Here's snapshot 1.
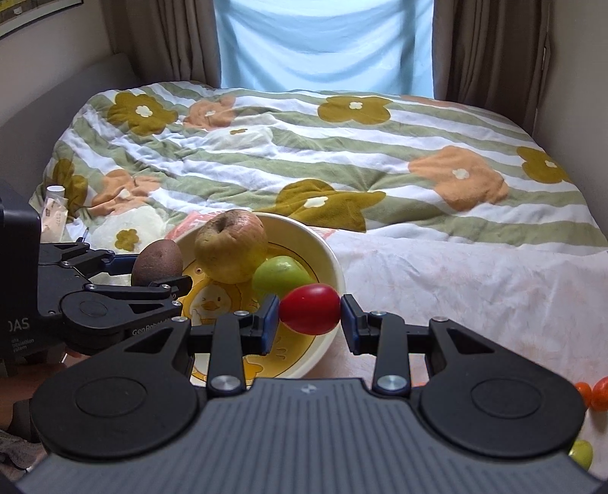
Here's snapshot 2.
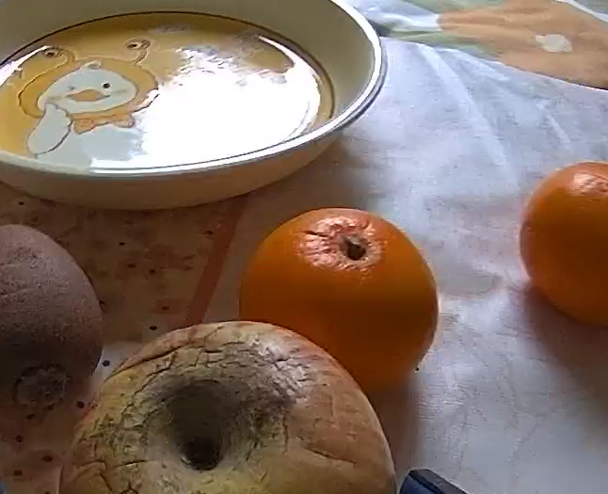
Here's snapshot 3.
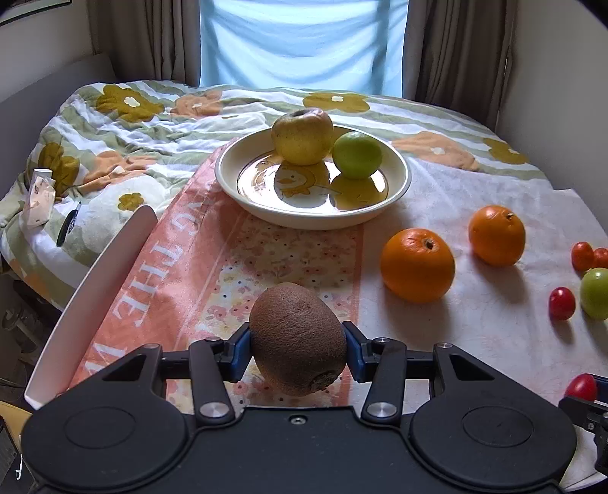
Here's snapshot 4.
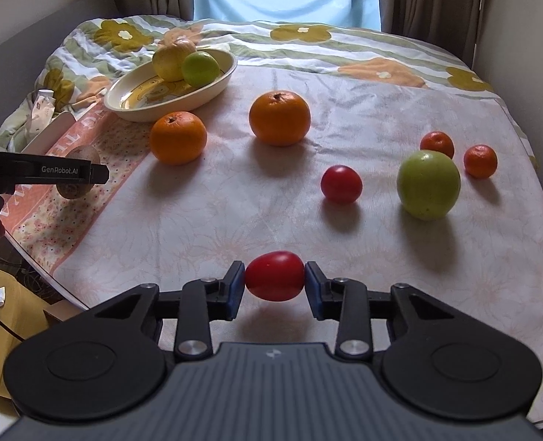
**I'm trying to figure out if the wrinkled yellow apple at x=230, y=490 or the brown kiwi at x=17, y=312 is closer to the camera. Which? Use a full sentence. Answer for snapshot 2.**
Comparing how far the wrinkled yellow apple at x=230, y=490 and the brown kiwi at x=17, y=312 are from the camera, the nearer is the wrinkled yellow apple.

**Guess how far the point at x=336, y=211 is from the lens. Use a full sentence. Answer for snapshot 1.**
The point at x=336, y=211 is at a depth of 23.4 inches.

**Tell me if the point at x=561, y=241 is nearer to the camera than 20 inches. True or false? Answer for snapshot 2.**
True.

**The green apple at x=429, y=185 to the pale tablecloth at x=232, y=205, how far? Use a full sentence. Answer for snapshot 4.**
The green apple at x=429, y=185 and the pale tablecloth at x=232, y=205 are 6.1 inches apart.

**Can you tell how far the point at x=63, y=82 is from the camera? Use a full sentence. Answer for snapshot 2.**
The estimated depth of the point at x=63, y=82 from the camera is 12.1 inches.

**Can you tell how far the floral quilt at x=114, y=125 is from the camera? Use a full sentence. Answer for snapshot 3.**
The distance from the camera to the floral quilt at x=114, y=125 is 31.3 inches.

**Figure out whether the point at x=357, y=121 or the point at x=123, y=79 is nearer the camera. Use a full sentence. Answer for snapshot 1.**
Of the point at x=123, y=79 and the point at x=357, y=121, nearest the camera position is the point at x=357, y=121.

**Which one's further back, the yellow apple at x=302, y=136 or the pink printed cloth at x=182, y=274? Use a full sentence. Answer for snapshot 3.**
Between the yellow apple at x=302, y=136 and the pink printed cloth at x=182, y=274, the one lying at greater depth is the yellow apple.

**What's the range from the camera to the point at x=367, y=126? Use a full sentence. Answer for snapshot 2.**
The photo places the point at x=367, y=126 at a depth of 12.2 inches.

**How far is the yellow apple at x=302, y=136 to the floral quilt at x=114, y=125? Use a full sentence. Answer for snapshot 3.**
The real-world distance between the yellow apple at x=302, y=136 and the floral quilt at x=114, y=125 is approximately 37.1 inches.

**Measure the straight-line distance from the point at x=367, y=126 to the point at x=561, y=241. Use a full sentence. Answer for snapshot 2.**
The actual distance between the point at x=367, y=126 and the point at x=561, y=241 is close to 4.6 inches.

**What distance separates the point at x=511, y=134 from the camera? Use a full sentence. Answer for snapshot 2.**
Judging by eye, the point at x=511, y=134 is 12.6 inches from the camera.

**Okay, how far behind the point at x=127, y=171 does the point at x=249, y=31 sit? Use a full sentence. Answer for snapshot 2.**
Taking the point at x=127, y=171 as the reference, the point at x=249, y=31 is farther away by 5.3 inches.

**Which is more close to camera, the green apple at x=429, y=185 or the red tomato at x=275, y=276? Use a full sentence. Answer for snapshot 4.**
Of the green apple at x=429, y=185 and the red tomato at x=275, y=276, the camera is closer to the red tomato.

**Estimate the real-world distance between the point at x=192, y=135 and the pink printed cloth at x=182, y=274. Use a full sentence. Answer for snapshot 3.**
Measured in 3D, the distance from the point at x=192, y=135 to the pink printed cloth at x=182, y=274 is 32.0 inches.

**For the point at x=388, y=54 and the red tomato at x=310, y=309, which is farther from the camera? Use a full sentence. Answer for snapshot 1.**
Between the red tomato at x=310, y=309 and the point at x=388, y=54, the one that lies farther from the camera is the point at x=388, y=54.

